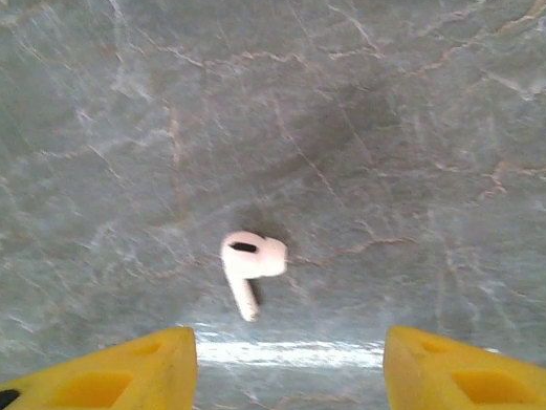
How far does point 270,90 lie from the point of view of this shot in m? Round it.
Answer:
0.13 meters.
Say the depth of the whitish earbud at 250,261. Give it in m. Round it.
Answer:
0.13 meters.
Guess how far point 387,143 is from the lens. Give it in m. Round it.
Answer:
0.13 meters.
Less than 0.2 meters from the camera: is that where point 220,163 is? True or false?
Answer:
True.
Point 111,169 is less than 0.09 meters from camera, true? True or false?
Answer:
False.
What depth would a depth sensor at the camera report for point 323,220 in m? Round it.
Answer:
0.14 meters.
